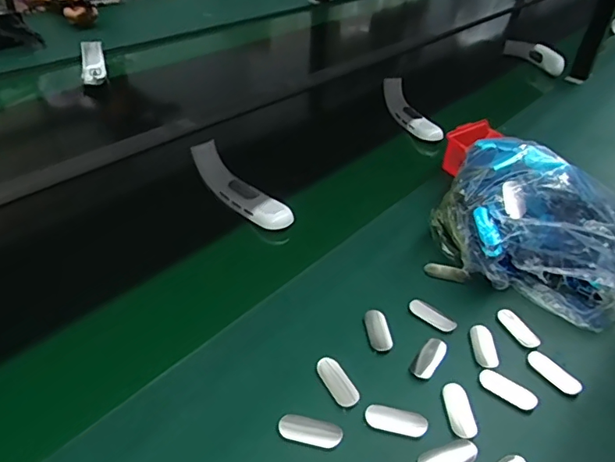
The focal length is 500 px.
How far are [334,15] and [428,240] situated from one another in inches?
91.06

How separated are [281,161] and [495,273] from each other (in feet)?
4.04

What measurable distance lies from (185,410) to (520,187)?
473 mm

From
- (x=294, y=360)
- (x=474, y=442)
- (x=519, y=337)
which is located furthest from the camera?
(x=519, y=337)

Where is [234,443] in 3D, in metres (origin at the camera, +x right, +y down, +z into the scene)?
(-0.065, 0.191, 0.455)

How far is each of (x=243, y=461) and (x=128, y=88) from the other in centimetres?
146.9

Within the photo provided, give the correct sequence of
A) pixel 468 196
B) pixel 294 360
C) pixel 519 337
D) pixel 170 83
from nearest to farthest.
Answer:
1. pixel 294 360
2. pixel 519 337
3. pixel 468 196
4. pixel 170 83

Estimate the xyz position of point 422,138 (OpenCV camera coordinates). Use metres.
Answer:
(0.218, -0.175, 0.930)

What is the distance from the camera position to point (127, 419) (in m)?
0.47

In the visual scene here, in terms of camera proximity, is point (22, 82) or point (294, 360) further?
point (22, 82)

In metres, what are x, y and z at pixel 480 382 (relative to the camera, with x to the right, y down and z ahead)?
(0.179, 0.157, 0.511)

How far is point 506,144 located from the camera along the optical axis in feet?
2.37

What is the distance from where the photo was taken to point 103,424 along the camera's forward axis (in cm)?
46.9

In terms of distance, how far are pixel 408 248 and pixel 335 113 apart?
1030mm

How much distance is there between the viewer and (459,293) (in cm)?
61.7

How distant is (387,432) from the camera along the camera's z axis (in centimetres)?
46.5

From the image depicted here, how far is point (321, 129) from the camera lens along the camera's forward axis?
166.7 centimetres

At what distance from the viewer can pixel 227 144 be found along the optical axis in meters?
1.71

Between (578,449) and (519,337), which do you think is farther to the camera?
(519,337)

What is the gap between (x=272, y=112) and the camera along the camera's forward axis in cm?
167.3

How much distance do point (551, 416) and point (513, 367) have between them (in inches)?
2.30

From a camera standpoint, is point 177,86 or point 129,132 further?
point 129,132

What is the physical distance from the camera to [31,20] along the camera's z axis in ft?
4.15
